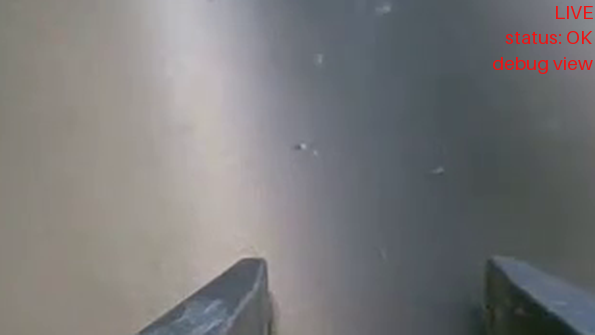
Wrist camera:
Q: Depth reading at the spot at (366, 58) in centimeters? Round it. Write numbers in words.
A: fourteen centimetres
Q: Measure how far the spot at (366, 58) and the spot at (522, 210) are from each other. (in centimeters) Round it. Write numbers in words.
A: five centimetres
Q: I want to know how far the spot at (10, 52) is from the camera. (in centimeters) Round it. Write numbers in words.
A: fifteen centimetres
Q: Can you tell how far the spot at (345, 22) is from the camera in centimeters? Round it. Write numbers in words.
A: fifteen centimetres
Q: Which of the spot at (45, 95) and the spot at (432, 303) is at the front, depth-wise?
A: the spot at (432, 303)
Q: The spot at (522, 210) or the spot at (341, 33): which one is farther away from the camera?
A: the spot at (341, 33)
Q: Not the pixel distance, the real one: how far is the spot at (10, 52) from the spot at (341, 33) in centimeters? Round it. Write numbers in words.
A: eight centimetres
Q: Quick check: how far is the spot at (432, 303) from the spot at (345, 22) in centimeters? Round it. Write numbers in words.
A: seven centimetres
